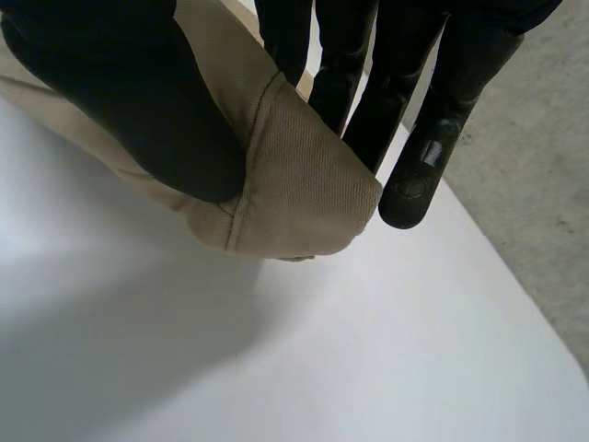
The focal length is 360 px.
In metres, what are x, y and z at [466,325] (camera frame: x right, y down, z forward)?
(0.190, 0.117, 0.393)

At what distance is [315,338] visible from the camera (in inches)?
9.29

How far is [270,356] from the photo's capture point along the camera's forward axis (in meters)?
0.206

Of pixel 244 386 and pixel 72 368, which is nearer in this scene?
pixel 72 368

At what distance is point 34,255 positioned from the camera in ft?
0.515

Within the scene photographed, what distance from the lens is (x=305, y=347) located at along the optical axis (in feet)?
0.742

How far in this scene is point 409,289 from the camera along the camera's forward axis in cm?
35.2

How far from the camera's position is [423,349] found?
0.312 metres

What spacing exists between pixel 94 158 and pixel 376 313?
231 millimetres

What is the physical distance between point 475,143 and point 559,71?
150mm

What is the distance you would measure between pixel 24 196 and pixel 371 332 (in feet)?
0.776

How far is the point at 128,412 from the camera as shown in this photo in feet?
0.481

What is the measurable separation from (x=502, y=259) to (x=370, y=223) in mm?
394

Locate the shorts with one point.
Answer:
[295, 183]

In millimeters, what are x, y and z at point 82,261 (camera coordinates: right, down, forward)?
(-97, 21, 168)

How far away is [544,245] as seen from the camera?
0.590m

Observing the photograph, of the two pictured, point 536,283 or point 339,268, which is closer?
point 339,268
